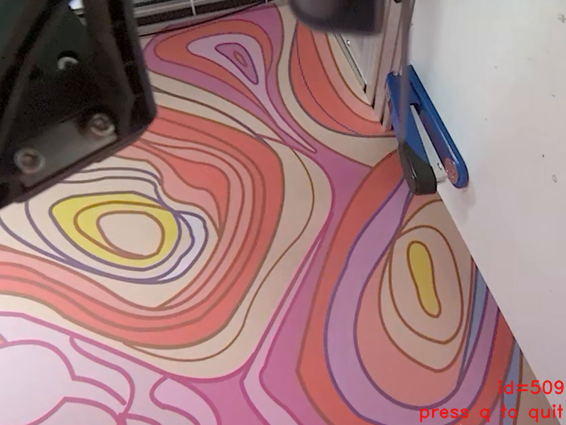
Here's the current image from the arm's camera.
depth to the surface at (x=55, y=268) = 0.691 m
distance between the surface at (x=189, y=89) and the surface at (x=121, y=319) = 0.310 m
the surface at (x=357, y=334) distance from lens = 0.636 m
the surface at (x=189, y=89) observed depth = 0.806 m
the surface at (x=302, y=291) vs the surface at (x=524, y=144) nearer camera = the surface at (x=524, y=144)
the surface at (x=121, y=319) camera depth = 0.659 m
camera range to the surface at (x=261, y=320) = 0.649 m
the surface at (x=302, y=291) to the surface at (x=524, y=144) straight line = 0.319 m
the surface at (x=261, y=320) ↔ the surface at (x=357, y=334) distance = 0.110 m
